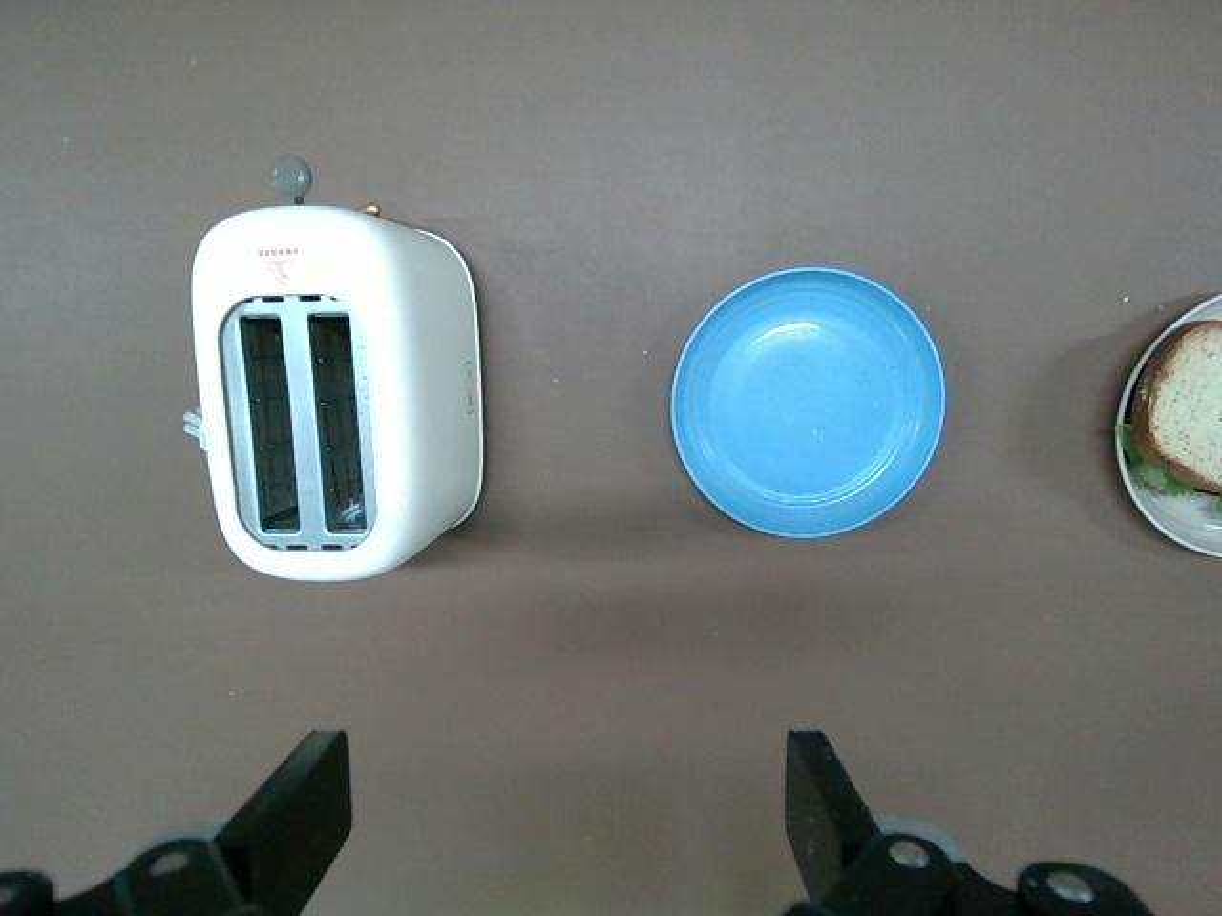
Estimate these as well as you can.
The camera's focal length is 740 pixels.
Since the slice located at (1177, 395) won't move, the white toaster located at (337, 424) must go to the right in the image to meet it.
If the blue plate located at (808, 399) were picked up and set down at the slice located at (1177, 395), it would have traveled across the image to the right.
